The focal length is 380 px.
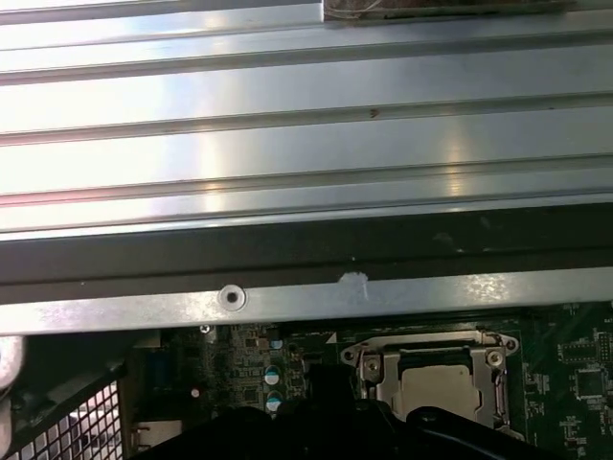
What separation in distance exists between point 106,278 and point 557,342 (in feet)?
0.796

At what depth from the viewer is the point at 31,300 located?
0.072m

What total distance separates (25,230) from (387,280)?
27.1cm

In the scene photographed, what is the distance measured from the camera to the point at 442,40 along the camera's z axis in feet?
0.804

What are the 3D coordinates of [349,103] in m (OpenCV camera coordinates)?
(0.029, -0.085, 0.246)

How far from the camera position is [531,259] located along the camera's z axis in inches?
2.78

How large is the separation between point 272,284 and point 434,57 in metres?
0.232

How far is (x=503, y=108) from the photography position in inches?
9.74

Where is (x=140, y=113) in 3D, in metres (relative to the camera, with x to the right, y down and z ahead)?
(-0.107, -0.079, 0.246)

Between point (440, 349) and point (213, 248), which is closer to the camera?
point (213, 248)

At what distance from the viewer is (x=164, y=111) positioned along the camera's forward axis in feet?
0.809

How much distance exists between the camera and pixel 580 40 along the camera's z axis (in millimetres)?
244

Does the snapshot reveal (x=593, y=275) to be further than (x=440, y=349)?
No

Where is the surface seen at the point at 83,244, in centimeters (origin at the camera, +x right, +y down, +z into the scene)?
(-4.1, 0.2, 7.0)

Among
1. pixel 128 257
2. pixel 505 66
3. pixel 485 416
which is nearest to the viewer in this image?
pixel 128 257

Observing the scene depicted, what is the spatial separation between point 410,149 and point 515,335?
0.428ft

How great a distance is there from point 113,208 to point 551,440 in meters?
0.304

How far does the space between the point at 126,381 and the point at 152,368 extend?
22 mm

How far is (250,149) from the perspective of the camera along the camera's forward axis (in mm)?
250

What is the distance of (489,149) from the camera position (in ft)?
0.817

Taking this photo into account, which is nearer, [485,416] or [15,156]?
[485,416]

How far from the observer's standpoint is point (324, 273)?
71mm

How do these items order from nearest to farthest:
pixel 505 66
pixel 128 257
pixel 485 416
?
pixel 128 257 → pixel 485 416 → pixel 505 66
